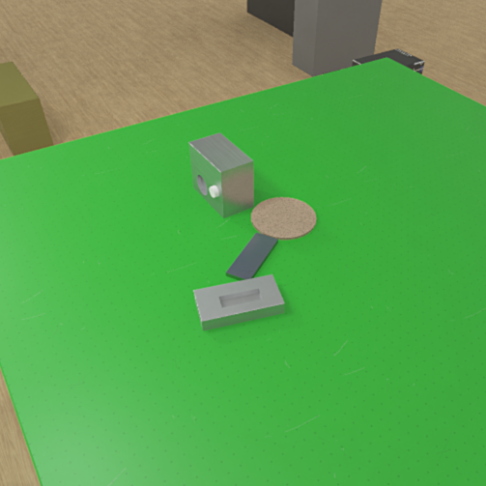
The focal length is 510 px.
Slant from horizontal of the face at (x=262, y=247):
0°
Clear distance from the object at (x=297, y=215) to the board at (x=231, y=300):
8.5 centimetres
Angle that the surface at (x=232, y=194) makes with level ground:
90°
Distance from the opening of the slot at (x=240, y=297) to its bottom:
0.7 centimetres
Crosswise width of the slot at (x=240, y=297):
1.8 centimetres
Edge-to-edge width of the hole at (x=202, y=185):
3.1 centimetres
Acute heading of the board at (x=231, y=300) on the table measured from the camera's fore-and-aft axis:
77°
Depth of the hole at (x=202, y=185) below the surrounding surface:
0.7 centimetres
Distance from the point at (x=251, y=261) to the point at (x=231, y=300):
7.3 centimetres
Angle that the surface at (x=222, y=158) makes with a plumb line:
90°
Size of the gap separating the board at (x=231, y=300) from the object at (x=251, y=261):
0.8 centimetres
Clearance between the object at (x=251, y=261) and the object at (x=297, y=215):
0.4 centimetres
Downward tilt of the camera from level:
41°
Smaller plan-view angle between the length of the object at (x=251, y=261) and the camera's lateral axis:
63°
